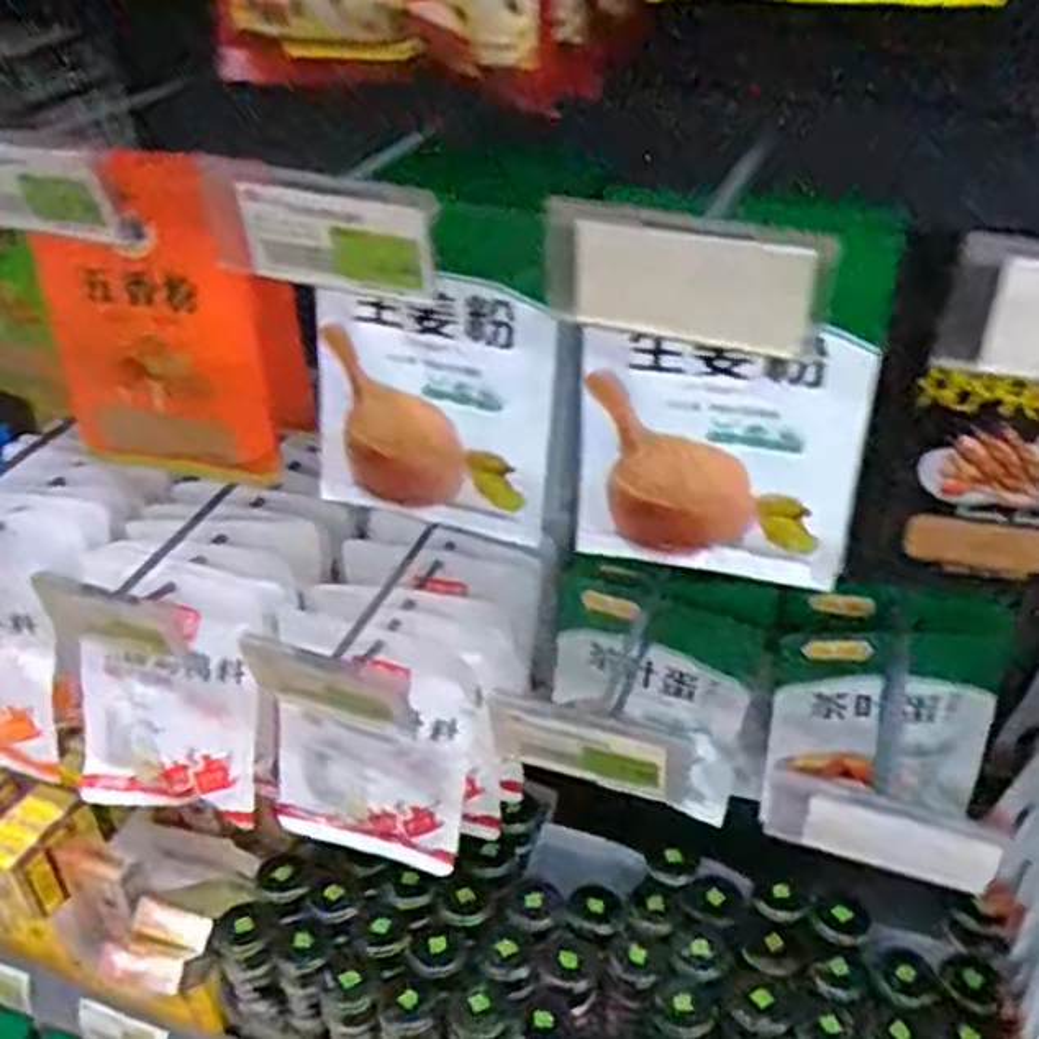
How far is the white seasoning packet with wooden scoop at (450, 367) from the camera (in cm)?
54.5
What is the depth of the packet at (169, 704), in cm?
67.4
